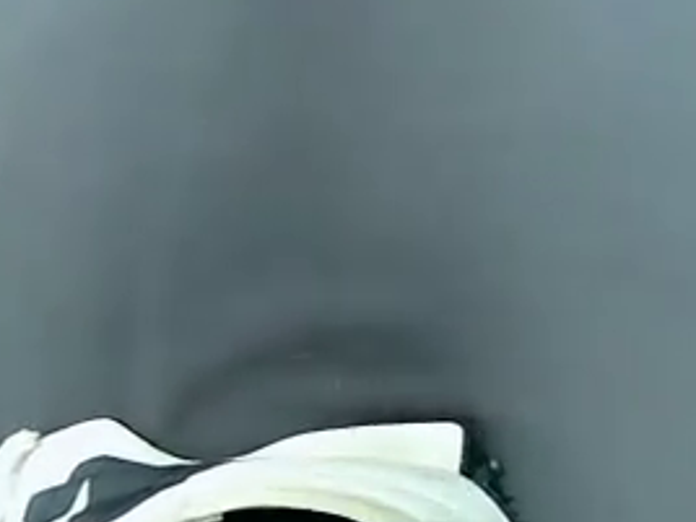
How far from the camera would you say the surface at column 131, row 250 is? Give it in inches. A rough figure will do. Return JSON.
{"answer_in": 10}

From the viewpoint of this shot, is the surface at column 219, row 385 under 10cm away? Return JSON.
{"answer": false}

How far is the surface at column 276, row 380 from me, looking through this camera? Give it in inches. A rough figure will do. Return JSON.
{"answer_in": 9}

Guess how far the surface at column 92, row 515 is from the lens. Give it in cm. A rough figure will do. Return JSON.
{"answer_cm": 14}

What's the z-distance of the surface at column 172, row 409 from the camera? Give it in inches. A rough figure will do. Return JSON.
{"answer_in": 9}

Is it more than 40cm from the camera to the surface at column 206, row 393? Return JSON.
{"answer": false}

